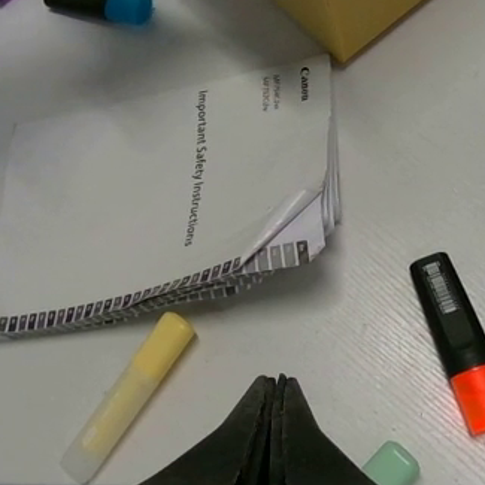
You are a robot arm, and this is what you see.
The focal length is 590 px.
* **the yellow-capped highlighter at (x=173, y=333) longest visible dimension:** 12 centimeters.
